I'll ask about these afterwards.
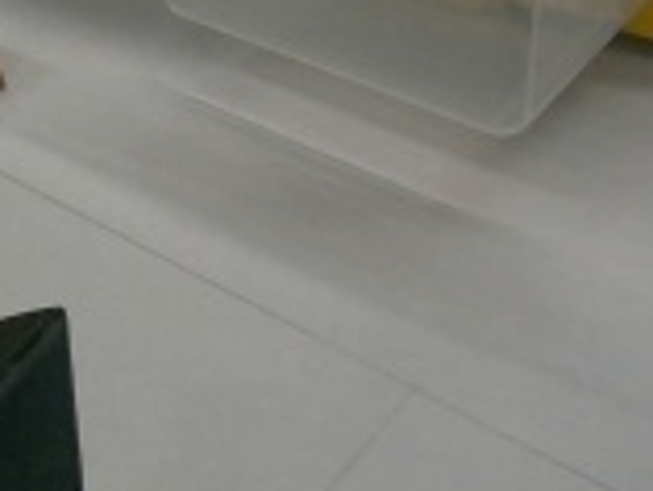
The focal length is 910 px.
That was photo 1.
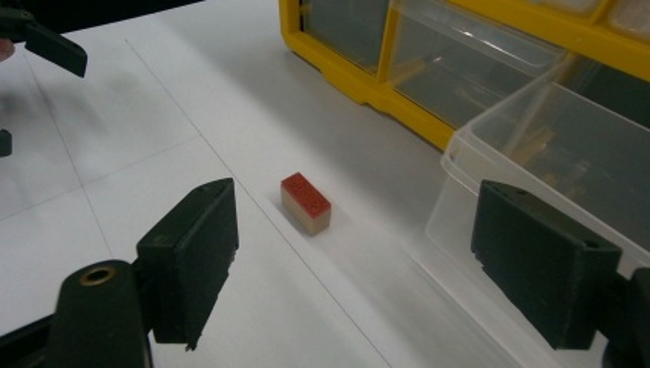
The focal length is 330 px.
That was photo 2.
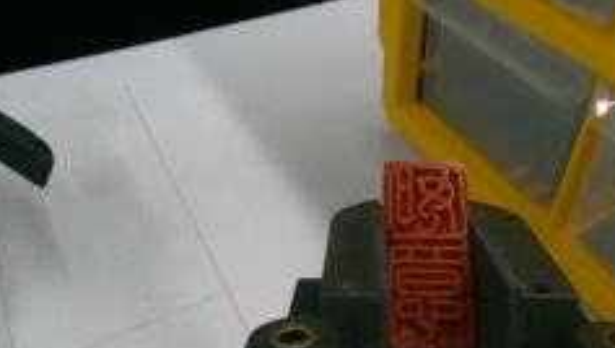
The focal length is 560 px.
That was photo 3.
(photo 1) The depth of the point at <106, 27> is 0.31 meters.
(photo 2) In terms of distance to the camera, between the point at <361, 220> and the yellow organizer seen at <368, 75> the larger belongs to the yellow organizer seen at <368, 75>.
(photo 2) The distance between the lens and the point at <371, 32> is 0.27 meters.
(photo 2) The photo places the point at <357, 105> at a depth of 0.31 meters.
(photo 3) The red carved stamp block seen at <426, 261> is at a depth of 0.09 meters.
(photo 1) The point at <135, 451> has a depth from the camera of 0.18 meters.
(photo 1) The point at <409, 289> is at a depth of 0.21 meters.
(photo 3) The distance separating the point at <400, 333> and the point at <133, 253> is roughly 0.23 meters.
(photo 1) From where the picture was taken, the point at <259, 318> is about 0.21 meters away.
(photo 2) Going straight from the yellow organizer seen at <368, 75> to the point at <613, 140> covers 0.19 meters.
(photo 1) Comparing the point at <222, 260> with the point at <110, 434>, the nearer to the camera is the point at <110, 434>.
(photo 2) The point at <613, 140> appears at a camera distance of 0.15 meters.
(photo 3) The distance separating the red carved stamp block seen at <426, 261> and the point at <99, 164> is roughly 0.29 meters.
